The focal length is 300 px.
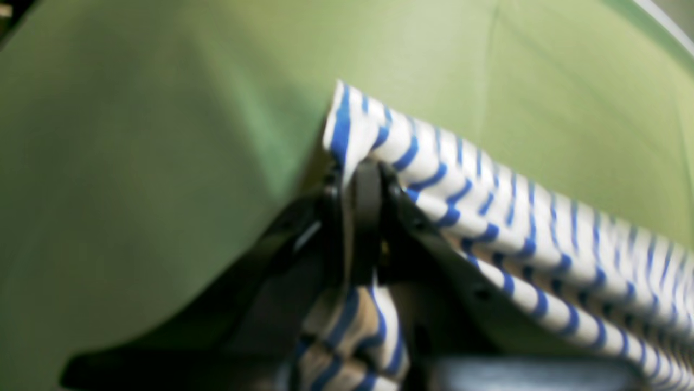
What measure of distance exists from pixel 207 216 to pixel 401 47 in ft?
0.68

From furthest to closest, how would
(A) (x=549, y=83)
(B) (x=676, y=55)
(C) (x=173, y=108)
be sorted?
1. (B) (x=676, y=55)
2. (A) (x=549, y=83)
3. (C) (x=173, y=108)

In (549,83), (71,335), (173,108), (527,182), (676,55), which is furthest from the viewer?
(676,55)

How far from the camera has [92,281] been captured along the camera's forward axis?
15.0cm

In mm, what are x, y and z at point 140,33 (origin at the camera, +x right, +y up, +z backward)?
(-146, 113, -200)

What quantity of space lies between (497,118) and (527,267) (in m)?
0.13

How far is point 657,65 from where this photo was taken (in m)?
0.35

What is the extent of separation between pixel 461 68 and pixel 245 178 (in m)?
0.21

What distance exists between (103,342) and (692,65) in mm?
661

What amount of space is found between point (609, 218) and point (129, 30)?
1.303ft

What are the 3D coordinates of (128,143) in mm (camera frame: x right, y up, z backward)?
(-135, 33, -176)

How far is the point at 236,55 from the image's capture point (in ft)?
0.70

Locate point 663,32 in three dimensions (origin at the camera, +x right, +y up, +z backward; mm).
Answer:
(415, 221, -382)

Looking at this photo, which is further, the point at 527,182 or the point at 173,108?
the point at 527,182

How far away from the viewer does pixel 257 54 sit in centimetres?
21.8

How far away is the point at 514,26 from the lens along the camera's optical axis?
303mm

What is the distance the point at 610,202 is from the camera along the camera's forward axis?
0.834ft

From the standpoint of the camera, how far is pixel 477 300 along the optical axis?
0.06m

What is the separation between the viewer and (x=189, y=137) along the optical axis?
18.6 centimetres

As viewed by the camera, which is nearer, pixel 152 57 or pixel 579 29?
pixel 152 57

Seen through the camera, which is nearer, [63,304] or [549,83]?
[63,304]

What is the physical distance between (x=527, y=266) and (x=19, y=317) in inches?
11.44

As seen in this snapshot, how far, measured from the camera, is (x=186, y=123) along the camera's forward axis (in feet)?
0.62
